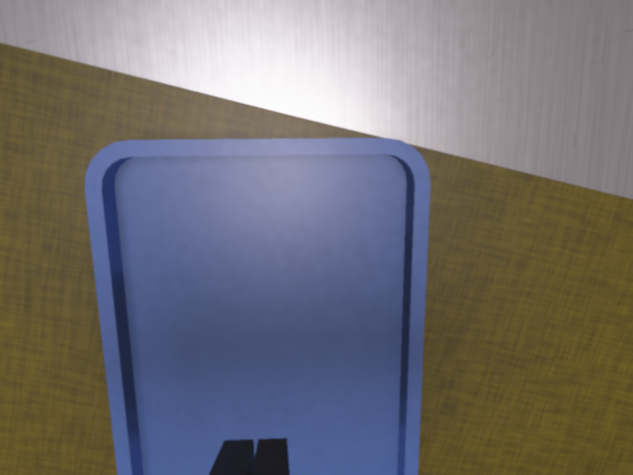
What is the Euclidean distance between the spot at (493,56) and the tray at (262,300)?
A. 54.8 centimeters B. 25.0 centimeters C. 11.4 centimeters D. 120.1 centimeters

C. 11.4 centimeters

The spot at (185,152) vs the tray at (262,300), which is nearer the lens?
A. the tray at (262,300) B. the spot at (185,152)

B. the spot at (185,152)

What's the camera depth reading for the spot at (493,56)?
A. 15.2 centimeters B. 30.6 centimeters

A. 15.2 centimeters

Would the spot at (15,160) be more than 9 centimeters from the camera in this shot?
A. Yes B. No

A. Yes

Give the depth of the spot at (528,442) relative to the camera.
A. 18.2 centimeters B. 26.0 centimeters

A. 18.2 centimeters

Say how far the spot at (185,152) is from the spot at (528,442).
A. 10.7 centimeters B. 17.1 centimeters

B. 17.1 centimeters

Give me the depth of the spot at (213,75).
A. 7.7 centimeters B. 14.8 centimeters

B. 14.8 centimeters

Compute the depth of the spot at (618,139) in camera coordinates.
A. 31.5 centimeters B. 16.0 centimeters

B. 16.0 centimeters

